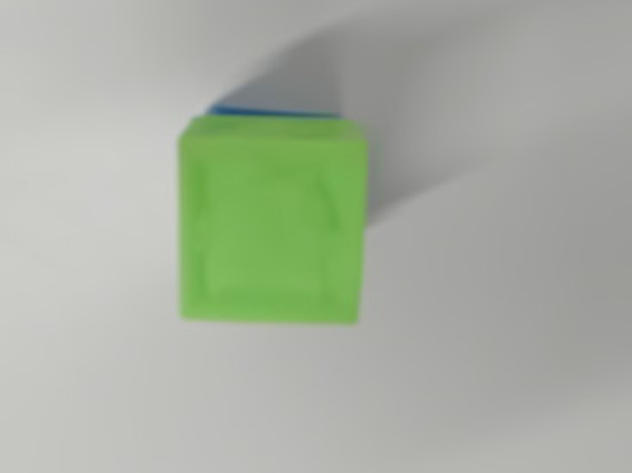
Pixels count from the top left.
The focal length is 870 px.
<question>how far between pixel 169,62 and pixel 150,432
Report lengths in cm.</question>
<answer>16.0 cm</answer>
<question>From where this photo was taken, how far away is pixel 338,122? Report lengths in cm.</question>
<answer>31.5 cm</answer>
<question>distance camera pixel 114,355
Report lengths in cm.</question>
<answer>36.6 cm</answer>
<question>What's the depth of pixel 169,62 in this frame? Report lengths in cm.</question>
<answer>33.5 cm</answer>
